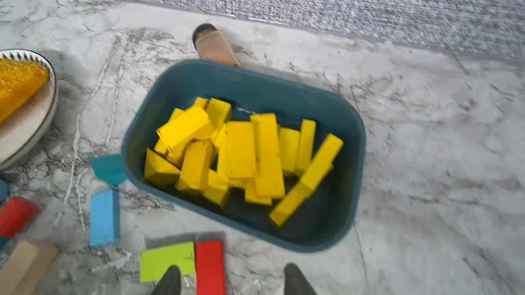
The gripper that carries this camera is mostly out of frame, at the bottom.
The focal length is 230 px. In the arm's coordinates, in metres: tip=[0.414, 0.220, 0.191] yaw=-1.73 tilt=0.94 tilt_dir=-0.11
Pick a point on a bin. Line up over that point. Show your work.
Bin: at (250, 91)
Where the gripper would land: (244, 277)
Gap right in the image ≈ 0.011 m
Gap up in the image ≈ 0.195 m
Image right, in the arm's axes = (cos(yaw), sin(yaw)) = (cos(-1.73), sin(-1.73)) = (-0.159, -0.987)
Image up, in the arm's axes = (-sin(yaw), cos(yaw)) = (0.987, -0.159)
Move = gap right * image right + gap up * image up = 0.011 * (-0.159, -0.987) + 0.195 * (0.987, -0.159) = (0.191, -0.042) m
Target = tip + move = (0.414, 0.220) + (0.191, -0.042) = (0.605, 0.178) m
Length of the move = sqrt(0.191^2 + (-0.042)^2) = 0.196 m
Lined up before moving (within 0.02 m)? 0.196 >= 0.02, so no
